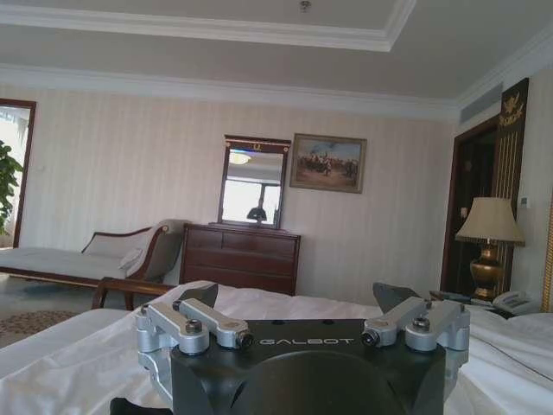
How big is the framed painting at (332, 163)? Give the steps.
Physical size ≈ 76.9 cm
Edges: (292, 160), (364, 166)
Size in the image = sqrt((364 - 292)^2 + (166 - 160)^2) = 72 px
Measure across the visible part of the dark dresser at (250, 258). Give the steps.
Physical size ≈ 111.8 cm
Edges: (182, 252), (297, 263)
Size in the image = sqrt((297 - 182)^2 + (263 - 252)^2) = 116 px
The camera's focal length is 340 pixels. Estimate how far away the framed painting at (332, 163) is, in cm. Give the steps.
Distance = focal length * physical size / size in the image = 340 * 76.9 / 72 = 363.1 cm
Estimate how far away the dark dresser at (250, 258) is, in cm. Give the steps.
Distance = focal length * physical size / size in the image = 340 * 111.8 / 116 = 327.7 cm
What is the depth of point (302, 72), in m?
3.271
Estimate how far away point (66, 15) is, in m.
2.852
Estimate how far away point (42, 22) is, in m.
2.871
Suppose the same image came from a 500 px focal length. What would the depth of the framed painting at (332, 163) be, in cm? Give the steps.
Distance = focal length * physical size / size in the image = 500 * 76.9 / 72 = 534.0 cm
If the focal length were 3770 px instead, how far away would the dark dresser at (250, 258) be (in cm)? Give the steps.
Distance = focal length * physical size / size in the image = 3770 * 111.8 / 116 = 3633.5 cm
